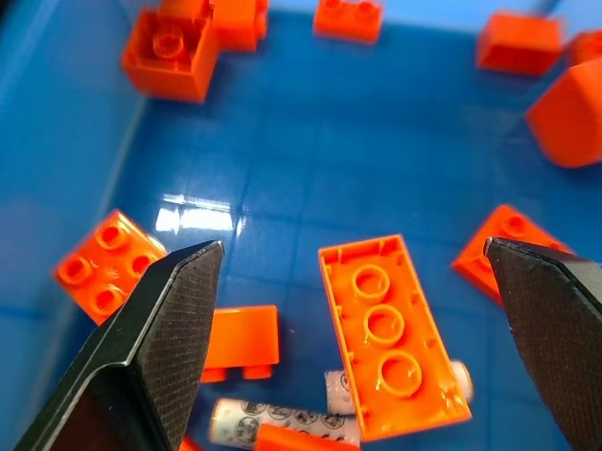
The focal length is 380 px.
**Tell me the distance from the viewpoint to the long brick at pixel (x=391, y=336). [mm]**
Estimated at 122 millimetres.

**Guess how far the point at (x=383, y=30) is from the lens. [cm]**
Around 21.0 centimetres.

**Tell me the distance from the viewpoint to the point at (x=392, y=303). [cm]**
I'd say 12.8 centimetres.

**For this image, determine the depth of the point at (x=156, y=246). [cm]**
Maybe 13.6 centimetres.

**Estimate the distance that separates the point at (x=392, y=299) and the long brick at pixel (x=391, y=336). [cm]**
Best guess: 1.3 centimetres.

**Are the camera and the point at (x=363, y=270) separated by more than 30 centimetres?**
nope

